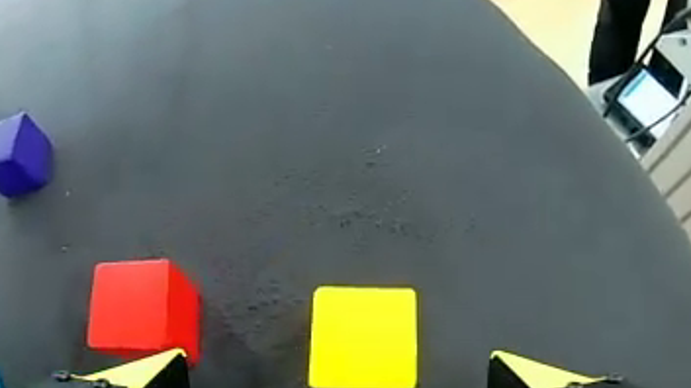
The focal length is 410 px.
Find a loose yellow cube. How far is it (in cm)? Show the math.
Location: (361, 341)
Edge pixels: (310, 340), (417, 340)
Span in the image = 417 - 310 = 107 px
Physical span ≈ 3.2 cm
Depth = focal length × physical span / span in the image = 410 × 3.2 / 107 = 12.3 cm
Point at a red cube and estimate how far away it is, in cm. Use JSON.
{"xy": [143, 308], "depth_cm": 12.1}
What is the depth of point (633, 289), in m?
0.15
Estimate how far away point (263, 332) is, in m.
0.15
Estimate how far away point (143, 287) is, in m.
0.12
